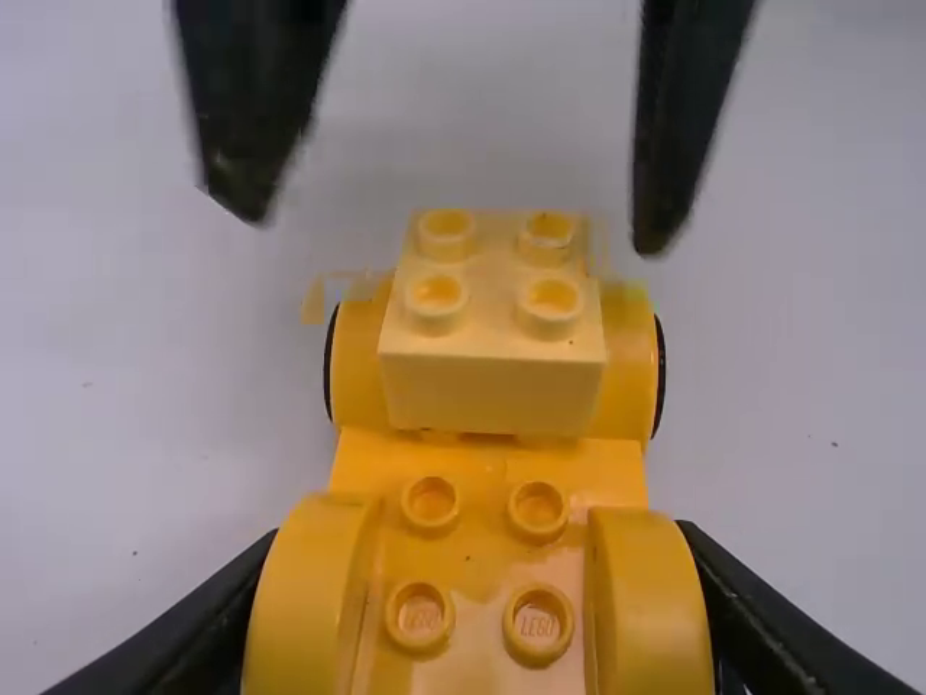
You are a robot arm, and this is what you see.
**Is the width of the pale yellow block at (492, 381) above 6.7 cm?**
No.

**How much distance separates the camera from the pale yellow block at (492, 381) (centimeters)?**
8.4 cm.

